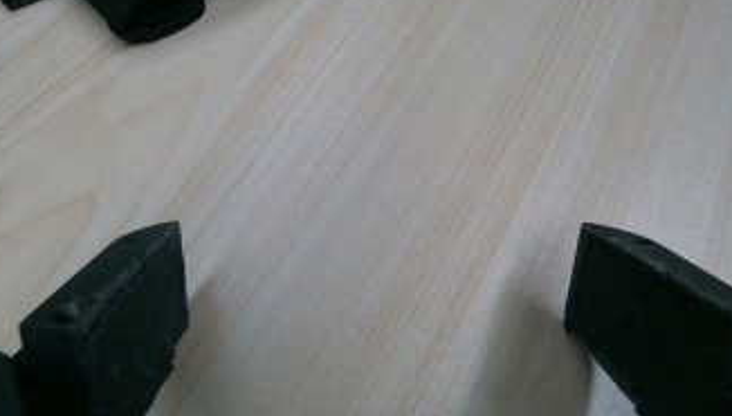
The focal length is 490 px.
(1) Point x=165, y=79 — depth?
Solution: approx. 0.134 m
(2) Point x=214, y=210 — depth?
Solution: approx. 0.116 m
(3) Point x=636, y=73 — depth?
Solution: approx. 0.145 m
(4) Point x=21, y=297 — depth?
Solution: approx. 0.102 m
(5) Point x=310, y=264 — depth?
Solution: approx. 0.110 m
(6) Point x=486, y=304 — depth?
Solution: approx. 0.108 m
